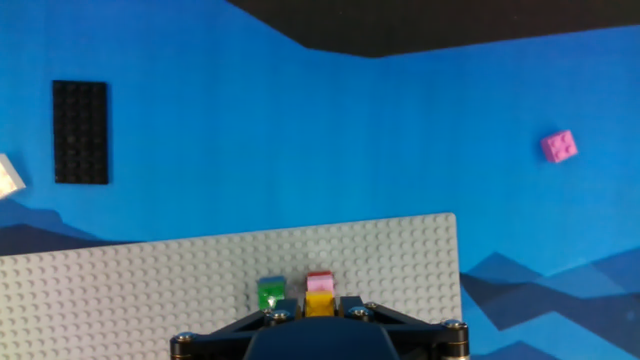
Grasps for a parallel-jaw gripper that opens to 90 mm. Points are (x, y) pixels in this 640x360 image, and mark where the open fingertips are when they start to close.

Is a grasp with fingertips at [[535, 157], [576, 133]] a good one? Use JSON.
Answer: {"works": true}

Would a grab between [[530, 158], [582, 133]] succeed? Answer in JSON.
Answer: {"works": true}

